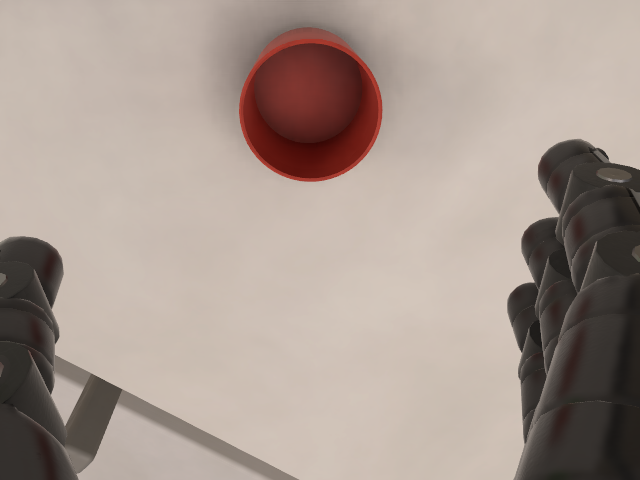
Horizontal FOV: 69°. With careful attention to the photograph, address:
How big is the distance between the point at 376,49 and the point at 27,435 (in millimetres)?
334

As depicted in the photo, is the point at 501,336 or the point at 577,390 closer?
the point at 577,390

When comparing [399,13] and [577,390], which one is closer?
[577,390]

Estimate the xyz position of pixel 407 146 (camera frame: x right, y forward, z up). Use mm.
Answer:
(72, 386, 77)

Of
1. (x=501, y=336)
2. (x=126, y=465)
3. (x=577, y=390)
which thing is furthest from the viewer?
(x=126, y=465)

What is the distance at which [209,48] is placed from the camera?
13.40 inches

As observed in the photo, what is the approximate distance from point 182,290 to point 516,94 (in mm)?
340

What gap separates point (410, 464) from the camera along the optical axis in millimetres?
608

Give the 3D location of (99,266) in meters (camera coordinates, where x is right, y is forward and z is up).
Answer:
(-0.204, 0.431, -0.024)

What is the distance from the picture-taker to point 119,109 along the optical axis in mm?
360

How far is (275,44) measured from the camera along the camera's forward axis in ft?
0.954

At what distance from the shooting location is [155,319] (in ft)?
1.529

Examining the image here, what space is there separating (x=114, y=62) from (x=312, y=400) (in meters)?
0.396

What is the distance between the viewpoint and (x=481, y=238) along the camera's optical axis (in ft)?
1.427

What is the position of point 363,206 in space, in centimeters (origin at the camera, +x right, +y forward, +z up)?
(3.8, 41.2, 3.0)

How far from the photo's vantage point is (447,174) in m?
0.400

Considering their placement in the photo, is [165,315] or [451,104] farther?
[165,315]

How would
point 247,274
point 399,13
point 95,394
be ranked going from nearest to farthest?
point 399,13
point 247,274
point 95,394

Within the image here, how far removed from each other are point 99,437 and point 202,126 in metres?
0.543

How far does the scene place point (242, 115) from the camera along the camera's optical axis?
0.291m

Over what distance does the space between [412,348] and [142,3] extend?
0.400 metres

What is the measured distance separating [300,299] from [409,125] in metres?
0.196

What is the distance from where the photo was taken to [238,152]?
0.382m
